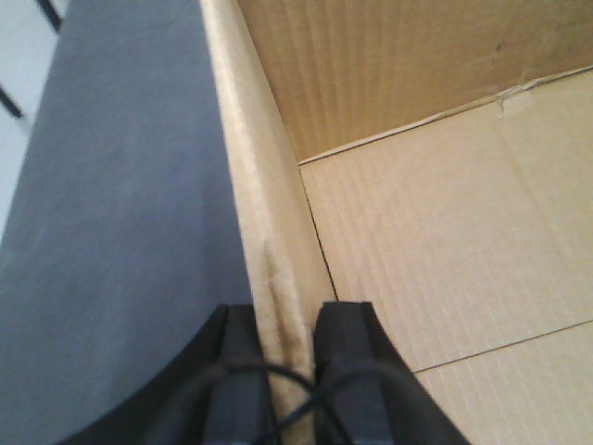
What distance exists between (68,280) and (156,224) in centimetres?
11.1

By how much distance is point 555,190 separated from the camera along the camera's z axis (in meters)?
0.298

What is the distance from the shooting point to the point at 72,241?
1.753 ft

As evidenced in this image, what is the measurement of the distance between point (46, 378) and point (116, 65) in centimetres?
44.6

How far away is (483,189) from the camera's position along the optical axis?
304 mm

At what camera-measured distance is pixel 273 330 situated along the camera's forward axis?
9.5cm

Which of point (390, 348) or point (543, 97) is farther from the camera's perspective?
point (543, 97)

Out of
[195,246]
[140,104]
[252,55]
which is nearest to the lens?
[252,55]

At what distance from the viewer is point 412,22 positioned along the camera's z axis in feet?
0.754

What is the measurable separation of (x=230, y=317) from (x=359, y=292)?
20.1cm

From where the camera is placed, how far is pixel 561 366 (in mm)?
263

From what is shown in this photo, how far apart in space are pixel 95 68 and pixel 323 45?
1.888ft

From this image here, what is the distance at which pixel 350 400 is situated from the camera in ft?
0.253

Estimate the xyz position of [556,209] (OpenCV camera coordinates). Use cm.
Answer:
(17.1, 0.5, 29.4)

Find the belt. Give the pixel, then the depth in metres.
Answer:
(110, 203), 0.555 metres

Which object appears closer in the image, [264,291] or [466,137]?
[264,291]

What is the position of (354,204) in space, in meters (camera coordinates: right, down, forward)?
(0.046, 0.002, 0.312)

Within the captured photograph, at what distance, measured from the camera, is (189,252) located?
1.576ft
